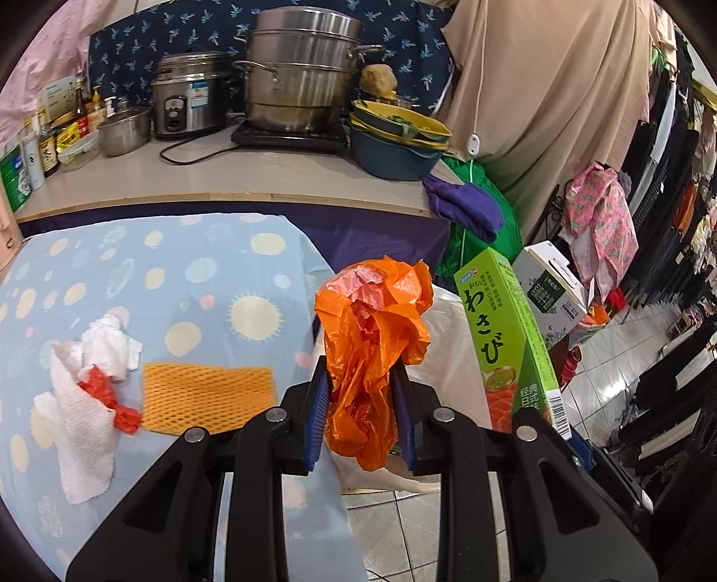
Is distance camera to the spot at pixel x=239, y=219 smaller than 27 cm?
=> no
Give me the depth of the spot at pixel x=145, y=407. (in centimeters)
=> 18.1
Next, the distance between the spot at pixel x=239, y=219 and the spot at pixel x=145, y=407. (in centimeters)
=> 33.0
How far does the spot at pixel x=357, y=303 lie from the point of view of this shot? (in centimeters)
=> 11.4
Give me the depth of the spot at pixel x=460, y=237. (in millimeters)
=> 711
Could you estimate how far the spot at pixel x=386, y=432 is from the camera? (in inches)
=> 3.8
